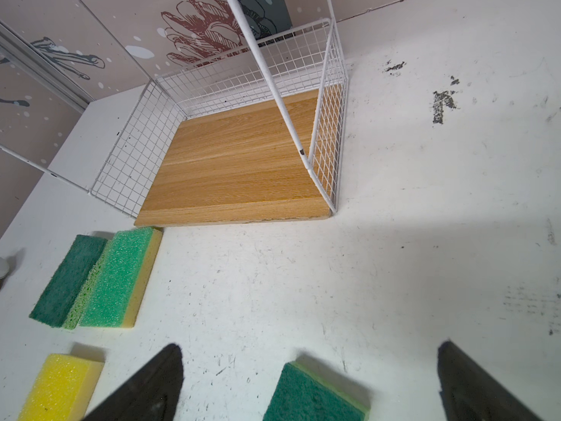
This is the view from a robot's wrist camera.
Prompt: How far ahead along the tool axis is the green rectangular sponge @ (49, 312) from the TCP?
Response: 186 millimetres

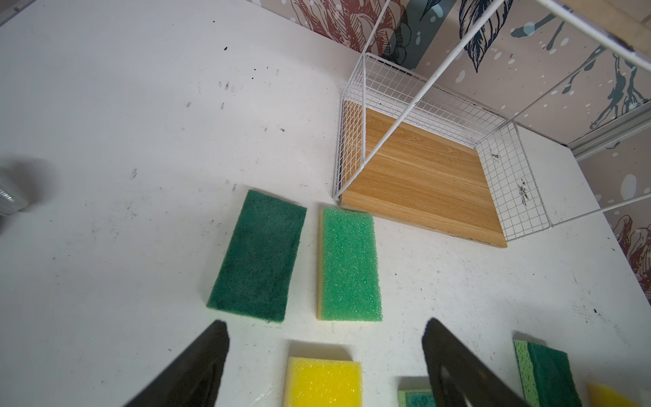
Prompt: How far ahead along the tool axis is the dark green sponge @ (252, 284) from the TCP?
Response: 96 millimetres

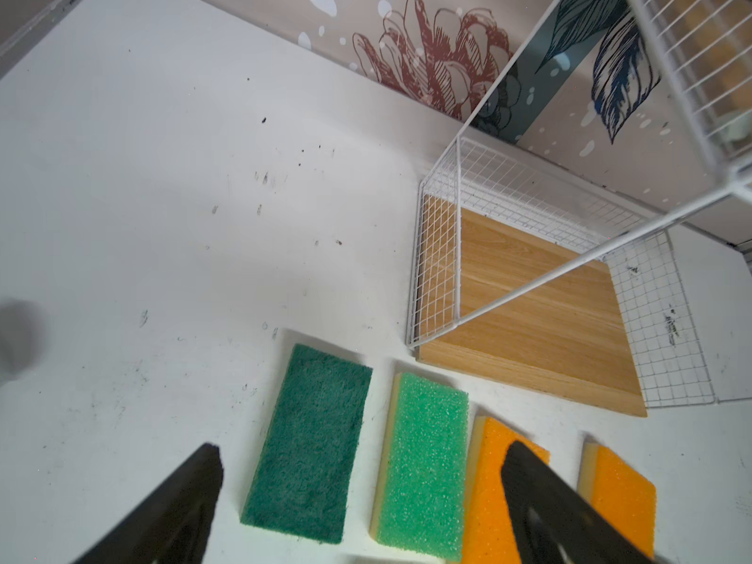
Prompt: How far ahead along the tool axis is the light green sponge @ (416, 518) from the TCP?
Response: 75 millimetres

